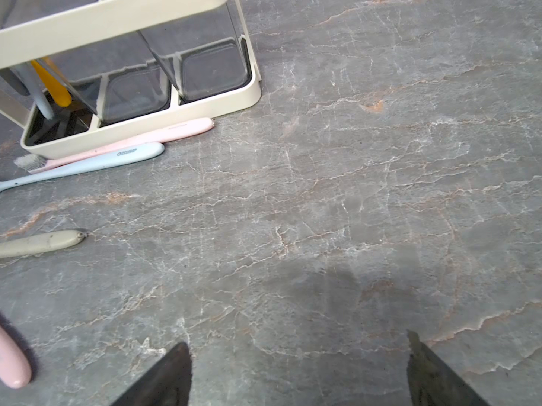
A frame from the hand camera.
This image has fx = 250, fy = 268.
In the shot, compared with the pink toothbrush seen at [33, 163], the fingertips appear lower.
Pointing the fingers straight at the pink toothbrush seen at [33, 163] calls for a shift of 24.8 cm left and 2.5 cm up.
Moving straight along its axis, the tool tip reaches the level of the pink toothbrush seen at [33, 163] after 16.5 cm.
